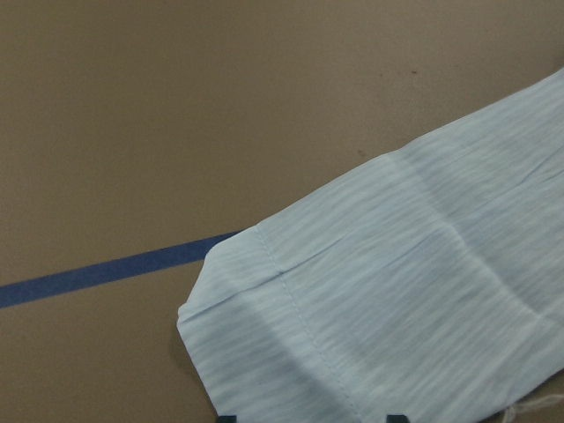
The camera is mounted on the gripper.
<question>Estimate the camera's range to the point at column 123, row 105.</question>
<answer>Approximately 222 mm.</answer>
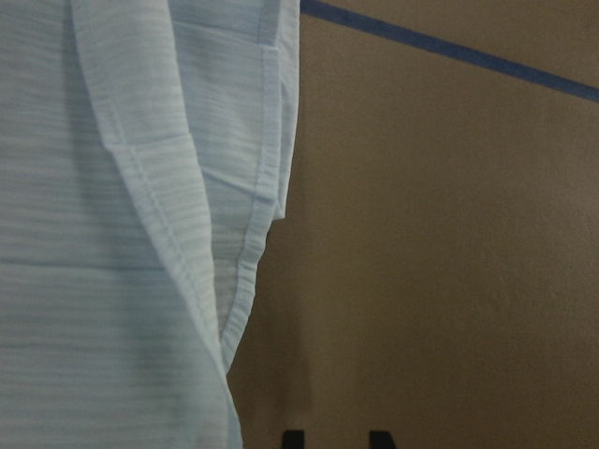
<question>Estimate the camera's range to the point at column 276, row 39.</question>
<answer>Approximately 215 mm.</answer>
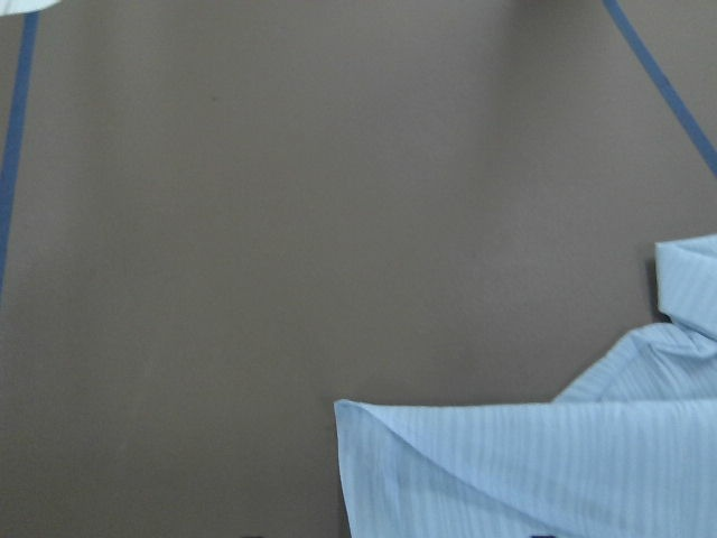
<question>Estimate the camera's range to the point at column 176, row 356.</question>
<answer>Approximately 248 mm.</answer>
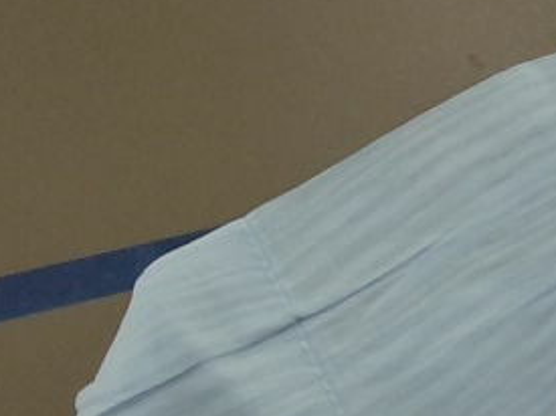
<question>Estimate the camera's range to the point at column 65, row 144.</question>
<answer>Approximately 213 mm.</answer>
